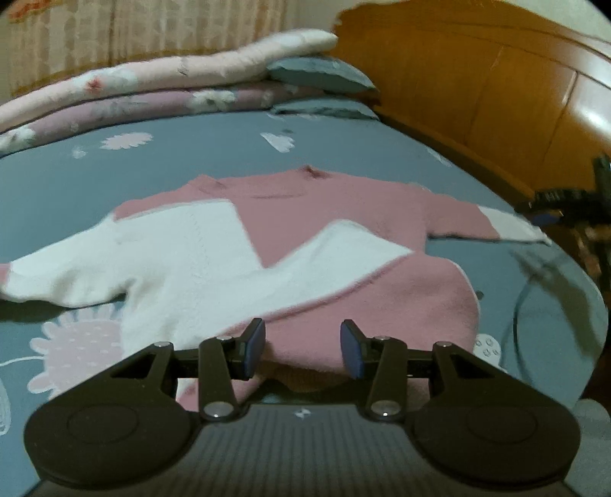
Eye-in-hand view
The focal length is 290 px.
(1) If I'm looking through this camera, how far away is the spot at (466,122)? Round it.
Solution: about 27 inches
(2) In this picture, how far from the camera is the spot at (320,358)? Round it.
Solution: about 6 inches
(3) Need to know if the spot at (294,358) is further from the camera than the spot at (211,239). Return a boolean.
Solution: false
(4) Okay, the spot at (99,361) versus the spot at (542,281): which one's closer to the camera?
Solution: the spot at (99,361)
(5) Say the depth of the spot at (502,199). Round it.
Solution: about 24 inches
